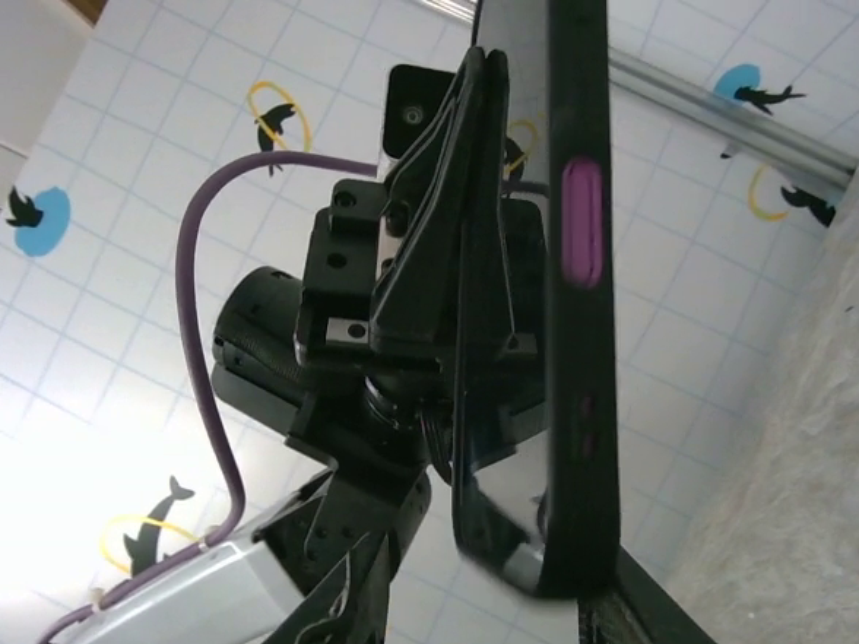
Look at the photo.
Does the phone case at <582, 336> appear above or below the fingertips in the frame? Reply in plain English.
In the frame, the phone case at <582, 336> is above the fingertips.
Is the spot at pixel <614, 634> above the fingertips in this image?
No.
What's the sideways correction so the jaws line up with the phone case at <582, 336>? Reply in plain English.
With respect to the gripper tips, the lateral displacement of the phone case at <582, 336> is 0.013m to the right.
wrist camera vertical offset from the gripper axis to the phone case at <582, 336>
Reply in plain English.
In the wrist view, the vertical jog that puts the tool tip in line with the phone case at <582, 336> is 0.041m up.
